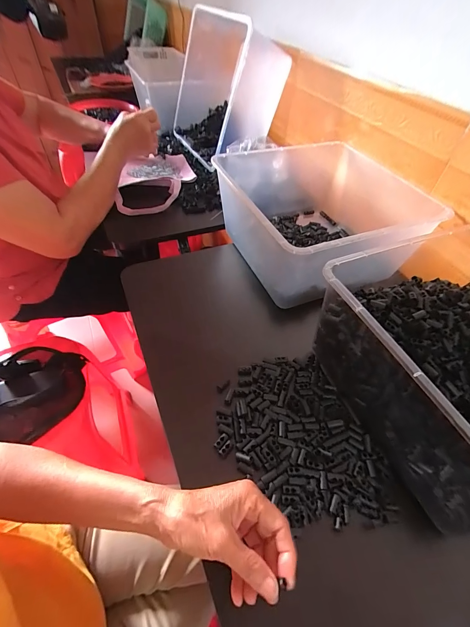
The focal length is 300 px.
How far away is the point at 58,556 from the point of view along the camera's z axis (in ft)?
1.056

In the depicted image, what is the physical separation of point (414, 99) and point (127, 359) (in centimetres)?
112.3

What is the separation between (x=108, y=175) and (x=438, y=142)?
649mm

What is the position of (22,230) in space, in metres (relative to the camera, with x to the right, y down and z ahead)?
(-0.386, -0.151, 0.540)

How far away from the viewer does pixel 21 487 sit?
10.89 inches

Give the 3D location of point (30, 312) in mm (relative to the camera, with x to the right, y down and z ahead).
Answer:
(-524, -2, 760)

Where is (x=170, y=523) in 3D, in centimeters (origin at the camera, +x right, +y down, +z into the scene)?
(-5.3, 17.4, 24.6)

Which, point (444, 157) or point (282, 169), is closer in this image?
point (444, 157)

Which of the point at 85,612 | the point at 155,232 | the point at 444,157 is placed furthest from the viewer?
the point at 155,232

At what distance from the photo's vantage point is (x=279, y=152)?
60.7 cm

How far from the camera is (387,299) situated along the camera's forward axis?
1.242 ft

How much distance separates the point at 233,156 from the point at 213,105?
0.599 m

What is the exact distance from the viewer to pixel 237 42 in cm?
76.6

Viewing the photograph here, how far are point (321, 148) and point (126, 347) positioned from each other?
948mm

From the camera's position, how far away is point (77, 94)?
123.5 centimetres

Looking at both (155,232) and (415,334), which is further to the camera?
(155,232)

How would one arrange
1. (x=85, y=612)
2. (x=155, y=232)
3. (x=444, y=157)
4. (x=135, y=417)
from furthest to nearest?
(x=135, y=417) → (x=155, y=232) → (x=444, y=157) → (x=85, y=612)

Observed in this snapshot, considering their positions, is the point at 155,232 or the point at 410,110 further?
the point at 155,232

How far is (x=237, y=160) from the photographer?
611mm

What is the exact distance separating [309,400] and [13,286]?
705mm

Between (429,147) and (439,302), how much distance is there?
0.273 metres

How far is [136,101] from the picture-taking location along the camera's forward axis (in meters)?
1.124

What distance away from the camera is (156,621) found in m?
0.369
